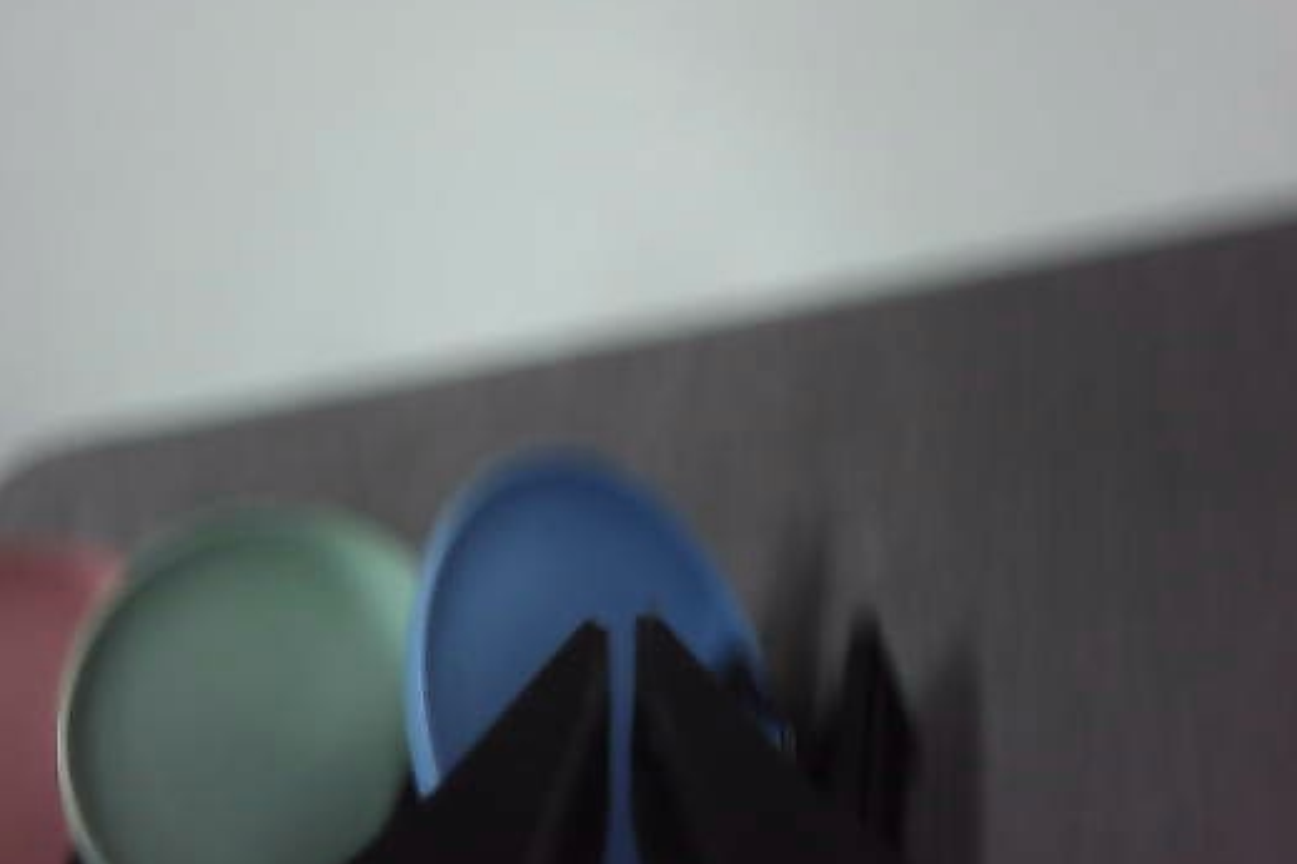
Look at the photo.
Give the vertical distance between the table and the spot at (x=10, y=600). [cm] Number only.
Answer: 12.1
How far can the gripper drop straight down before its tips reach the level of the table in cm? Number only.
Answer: 30.2
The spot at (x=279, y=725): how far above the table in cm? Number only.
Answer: 8.9
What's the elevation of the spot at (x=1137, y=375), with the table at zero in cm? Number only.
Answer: 0.0
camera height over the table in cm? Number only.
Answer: 38.8
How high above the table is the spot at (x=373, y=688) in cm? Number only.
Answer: 6.2
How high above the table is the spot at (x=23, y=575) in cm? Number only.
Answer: 12.6
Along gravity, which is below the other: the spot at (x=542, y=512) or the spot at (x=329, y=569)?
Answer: spot at (x=329, y=569)
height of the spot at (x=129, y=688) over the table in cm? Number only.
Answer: 14.6
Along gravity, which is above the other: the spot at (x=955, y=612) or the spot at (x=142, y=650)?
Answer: spot at (x=142, y=650)
